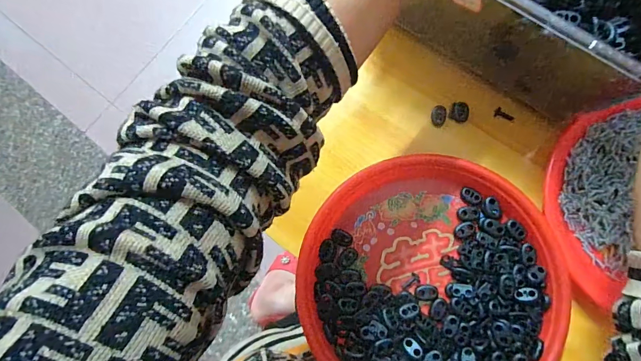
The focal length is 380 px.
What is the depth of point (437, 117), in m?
0.388
